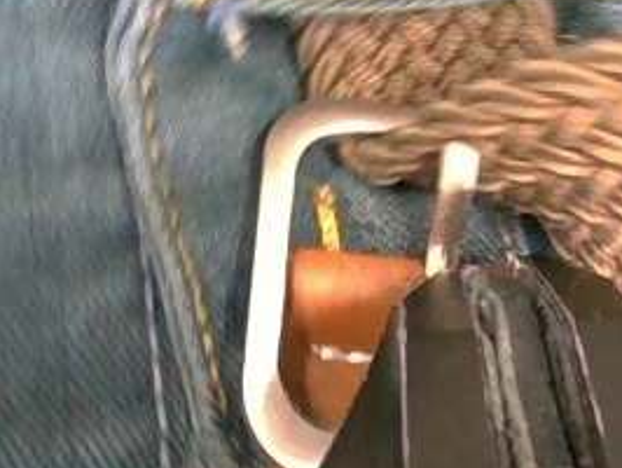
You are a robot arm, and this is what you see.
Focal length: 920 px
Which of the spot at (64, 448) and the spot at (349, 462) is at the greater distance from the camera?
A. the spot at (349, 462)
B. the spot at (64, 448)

B. the spot at (64, 448)

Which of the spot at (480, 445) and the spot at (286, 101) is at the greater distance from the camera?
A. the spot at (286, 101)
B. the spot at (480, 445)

A. the spot at (286, 101)

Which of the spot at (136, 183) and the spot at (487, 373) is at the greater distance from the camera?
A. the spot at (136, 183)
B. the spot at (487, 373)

A. the spot at (136, 183)

